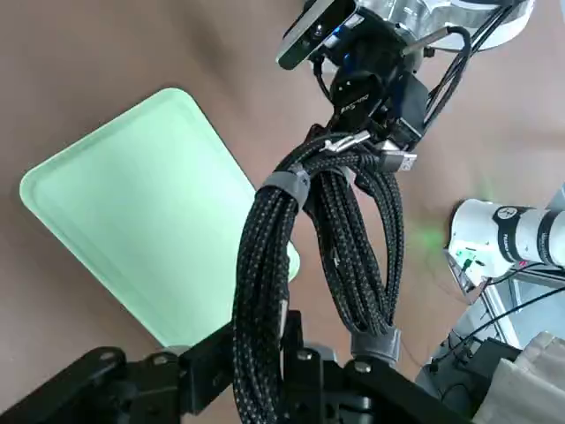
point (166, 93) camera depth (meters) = 0.511
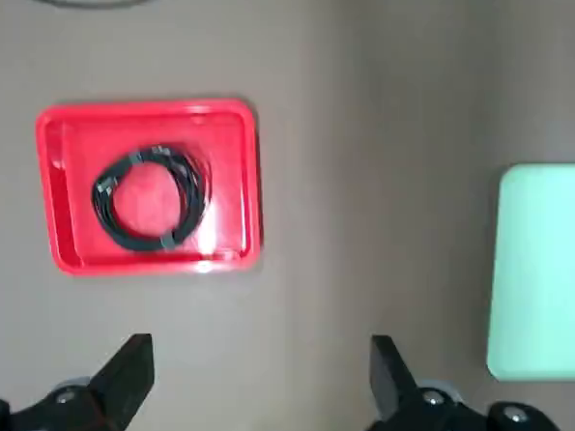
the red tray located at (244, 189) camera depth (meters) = 0.619
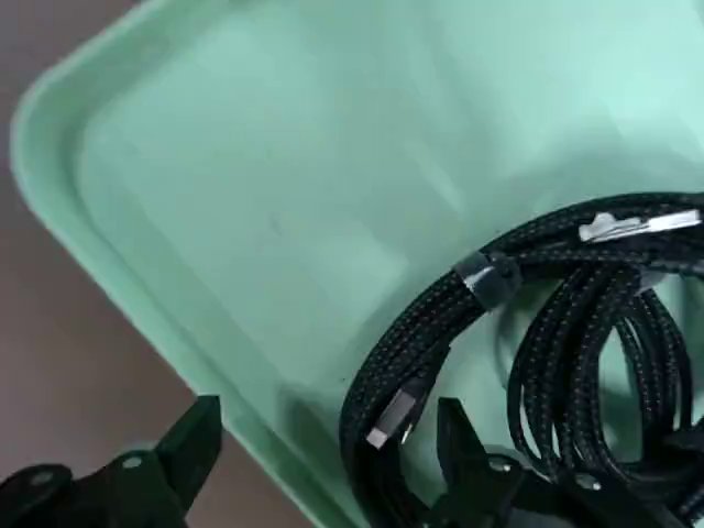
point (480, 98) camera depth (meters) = 0.172
